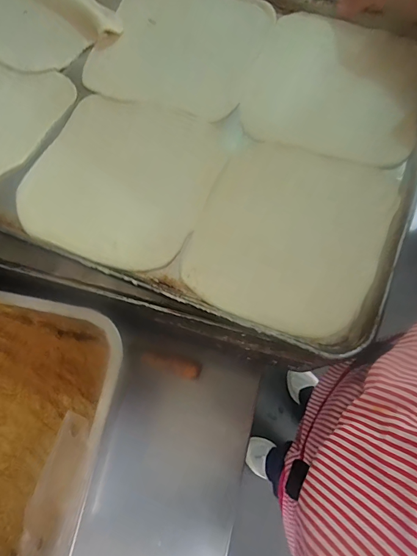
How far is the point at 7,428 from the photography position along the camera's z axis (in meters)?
0.47

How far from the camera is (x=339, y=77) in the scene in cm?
44.8

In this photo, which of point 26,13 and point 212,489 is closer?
point 26,13

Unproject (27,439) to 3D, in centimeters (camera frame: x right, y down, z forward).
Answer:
(-22.2, 19.9, 46.6)

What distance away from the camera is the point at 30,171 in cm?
42.9

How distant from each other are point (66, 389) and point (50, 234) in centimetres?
20.2

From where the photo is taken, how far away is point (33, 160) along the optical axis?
17.01 inches

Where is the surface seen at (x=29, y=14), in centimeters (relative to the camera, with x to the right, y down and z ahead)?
(-22.3, -32.9, 47.5)

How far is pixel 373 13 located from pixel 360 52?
0.04 metres

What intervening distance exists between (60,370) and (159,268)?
0.20 m

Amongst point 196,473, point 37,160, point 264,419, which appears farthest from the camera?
point 264,419

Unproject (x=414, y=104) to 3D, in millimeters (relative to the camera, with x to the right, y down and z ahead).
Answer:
(227, -192, 419)

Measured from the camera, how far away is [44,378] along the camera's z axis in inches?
19.00

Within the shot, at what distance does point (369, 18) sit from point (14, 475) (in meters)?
0.68

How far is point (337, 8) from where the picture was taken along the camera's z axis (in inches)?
17.61

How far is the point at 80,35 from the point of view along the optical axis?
0.47m

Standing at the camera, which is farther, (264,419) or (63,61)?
(264,419)

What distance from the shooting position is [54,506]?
0.31m

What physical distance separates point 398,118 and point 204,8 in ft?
0.89

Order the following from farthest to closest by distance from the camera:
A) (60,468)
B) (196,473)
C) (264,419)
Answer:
(264,419) → (196,473) → (60,468)

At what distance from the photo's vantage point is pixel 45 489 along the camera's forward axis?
30.7cm

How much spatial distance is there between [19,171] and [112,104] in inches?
5.12

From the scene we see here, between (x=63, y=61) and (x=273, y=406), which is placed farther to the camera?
(x=273, y=406)
